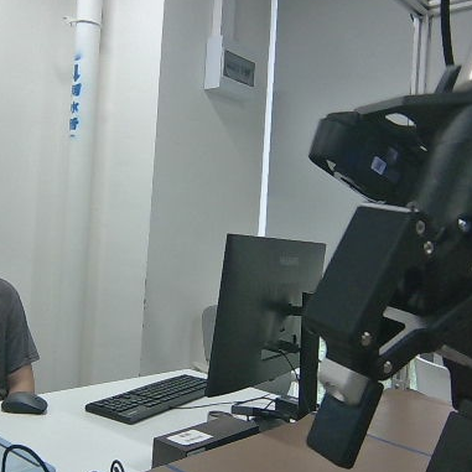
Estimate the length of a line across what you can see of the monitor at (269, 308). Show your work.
True span ≈ 30.2 cm
Edge pixels: (262, 382), (277, 239)
Span in pixels = sqrt((277 - 262)^2 + (382 - 239)^2) = 144 px
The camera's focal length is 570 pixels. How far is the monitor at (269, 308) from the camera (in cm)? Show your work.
Distance = focal length * true span / span in pixels = 570 * 30.2 / 144 = 119.5 cm
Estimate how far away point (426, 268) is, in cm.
29.7
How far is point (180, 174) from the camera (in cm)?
257.6
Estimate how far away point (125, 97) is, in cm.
263.5
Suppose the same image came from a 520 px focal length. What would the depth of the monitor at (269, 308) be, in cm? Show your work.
Distance = focal length * true span / span in pixels = 520 * 30.2 / 144 = 109.1 cm
